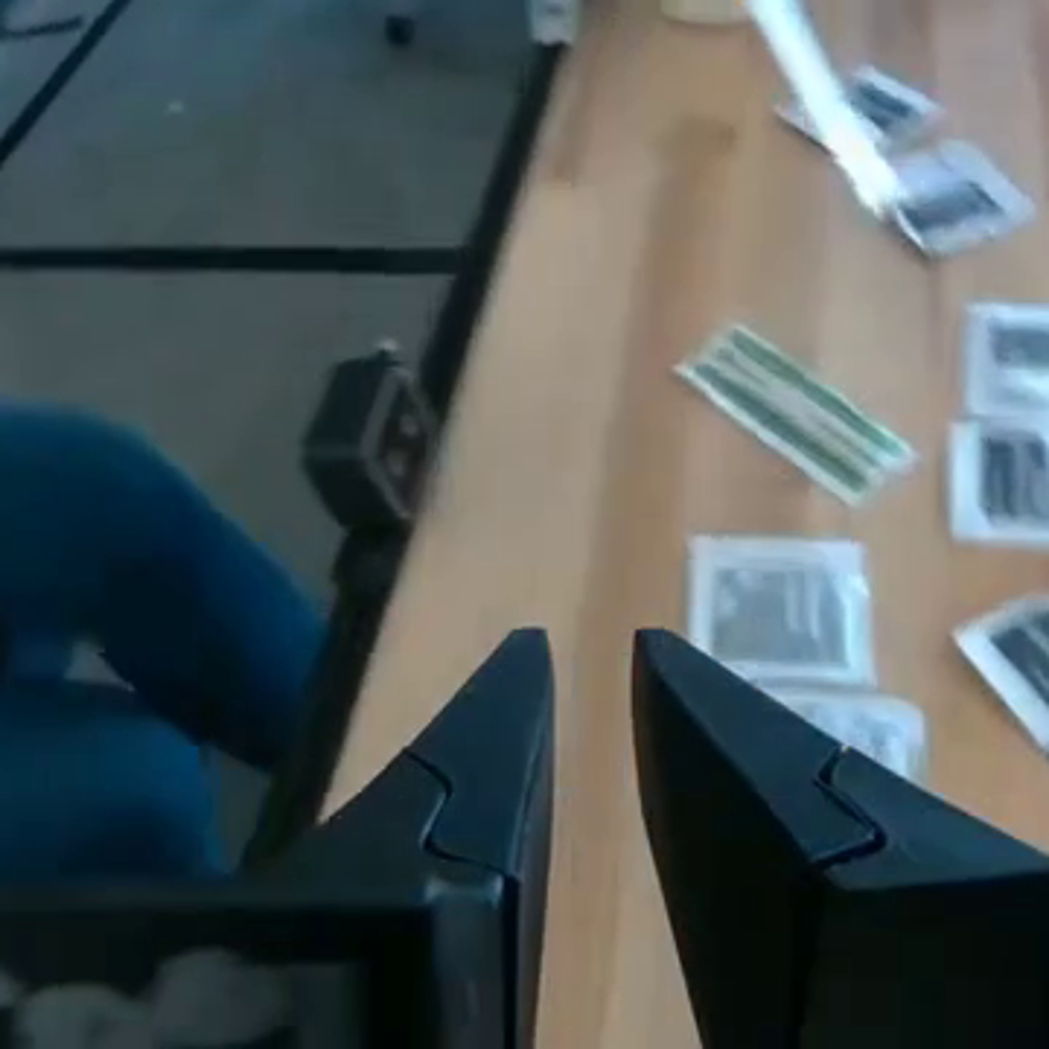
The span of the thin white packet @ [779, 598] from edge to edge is 5.7 cm.
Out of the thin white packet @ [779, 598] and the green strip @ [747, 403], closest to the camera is the thin white packet.
